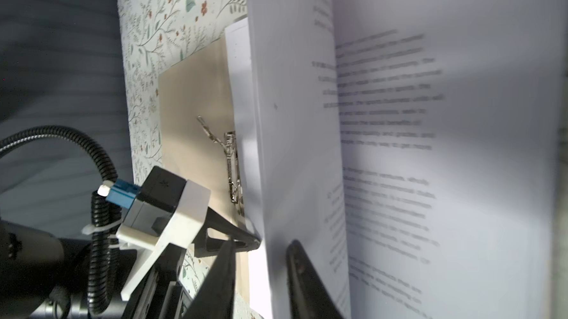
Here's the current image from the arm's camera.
[request] If I want a cropped picture showing the metal clip at column 229, row 145 without the page at column 451, row 16, should I cut from the right or left side?
[reply] right
[request] A vertical partition drawn in the image halfway between the page at column 451, row 16 and the metal clip at column 229, row 145 splits the picture in two. Which part holds the page at column 451, row 16: left or right?
[reply] right
[request] Suppose the page at column 451, row 16 were placed in the metal clip at column 229, row 145's spot. Would it appear smaller in the camera image than it does now?
[reply] yes
[request] In a depth image where larger numbers mean farther from the camera, which would have the smaller value, the metal clip at column 229, row 145 or the page at column 451, row 16?
[reply] the page
[request] Which of the metal clip at column 229, row 145 or the page at column 451, row 16 sits with a smaller gap to the image's lower border?
[reply] the metal clip
